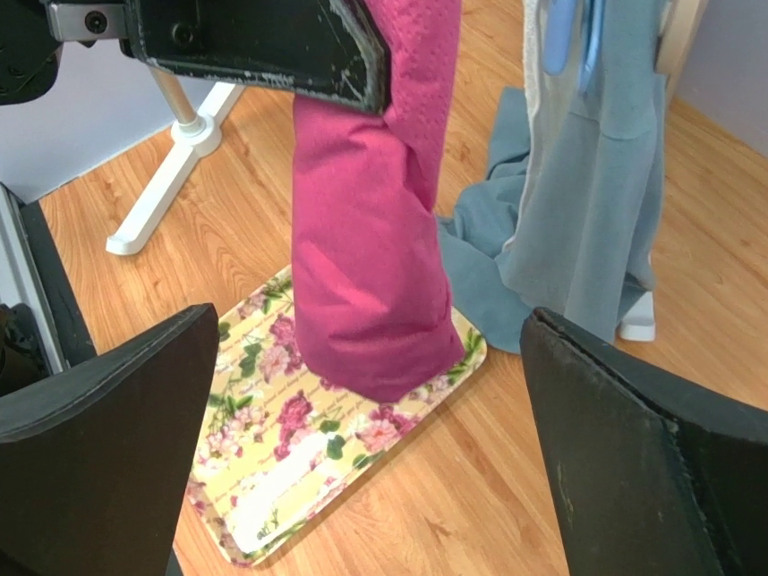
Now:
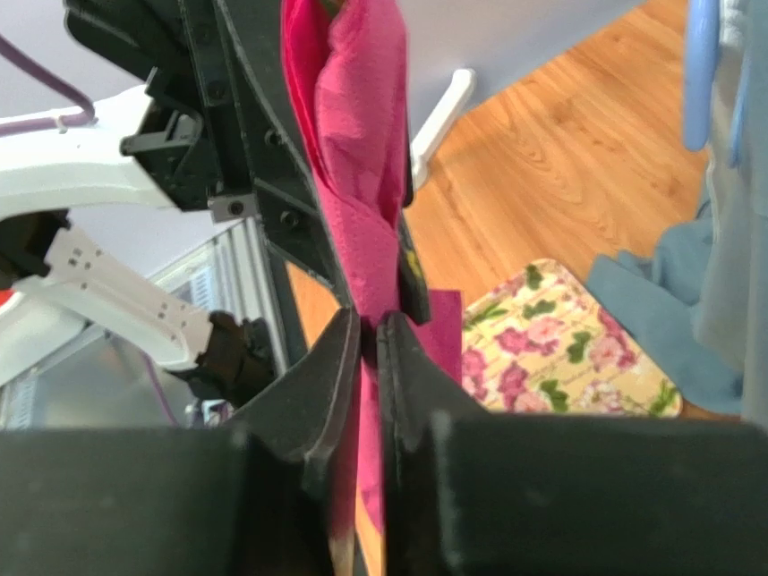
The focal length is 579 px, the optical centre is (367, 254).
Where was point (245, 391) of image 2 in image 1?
[3, 390]
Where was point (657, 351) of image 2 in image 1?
[463, 301]
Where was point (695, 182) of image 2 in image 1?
[480, 148]
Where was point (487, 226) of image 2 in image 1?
[290, 191]
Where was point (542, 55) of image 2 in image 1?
hidden
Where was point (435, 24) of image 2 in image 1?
out of view
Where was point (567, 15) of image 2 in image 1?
out of view
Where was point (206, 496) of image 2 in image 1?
on the gripper
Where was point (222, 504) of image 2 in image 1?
on the gripper
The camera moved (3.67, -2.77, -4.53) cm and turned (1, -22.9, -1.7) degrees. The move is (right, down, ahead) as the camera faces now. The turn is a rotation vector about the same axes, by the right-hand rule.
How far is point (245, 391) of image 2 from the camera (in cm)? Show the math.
In image 1: (3, 390)
Lens distortion: small
Corrected for the turn = (3, 390) rotated by (-1, 22.9, 1.7) degrees = (269, 374)
Parallax in x = 269 − 245 = 24 px
Pixels from centre = 269 − 367 = -98 px
Depth = (focal length × move right − pixels from centre × move ahead) ÷ parallax = (579 × 3.67 − (-98) × (-4.53)) ÷ 24 = (2124.93 − 443.94) ÷ 24 = 1680.99 ÷ 24 = 70.0 cm
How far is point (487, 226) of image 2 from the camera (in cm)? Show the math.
In image 1: (290, 191)
Lens distortion: small
Corrected for the turn = (290, 191) rotated by (-1, 22.9, 1.7) degrees = (527, 201)
Parallax in x = 527 − 487 = 40 px
Pixels from centre = 527 − 367 = 160 px
Depth = (focal length × move right − pixels from centre × move ahead) ÷ parallax = (579 × 3.67 − 160 × (-4.53)) ÷ 40 = (2124.93 − (-724.8)) ÷ 40 = 2849.73 ÷ 40 = 71.2 cm
